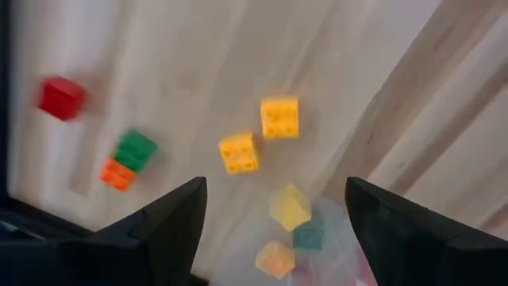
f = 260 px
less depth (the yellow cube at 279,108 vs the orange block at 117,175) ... yellow cube
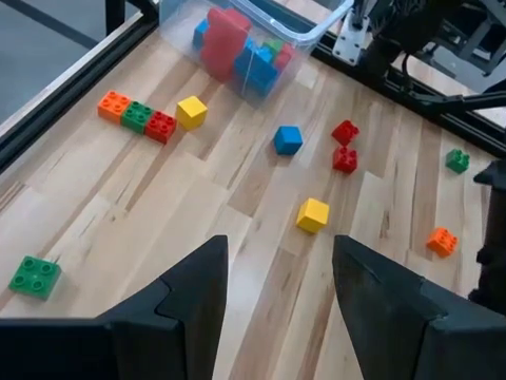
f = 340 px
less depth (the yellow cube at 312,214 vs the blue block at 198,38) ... yellow cube
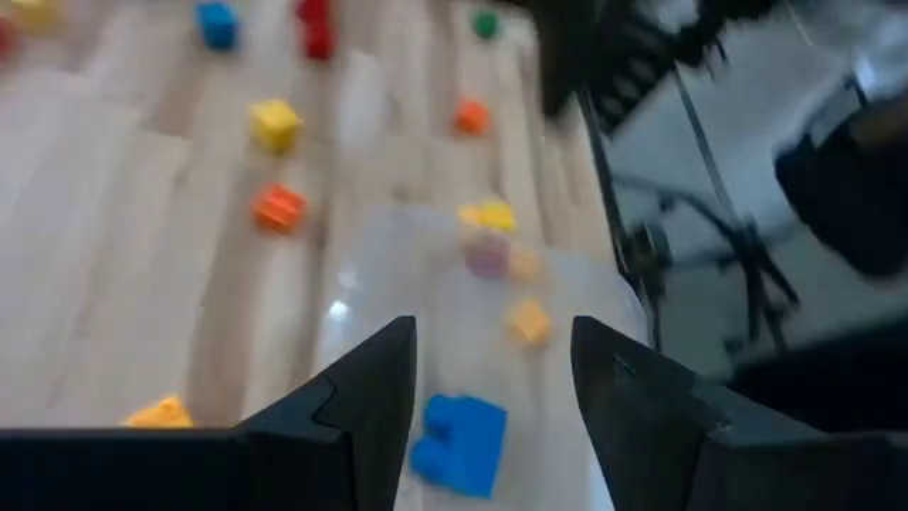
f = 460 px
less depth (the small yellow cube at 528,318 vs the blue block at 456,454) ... blue block
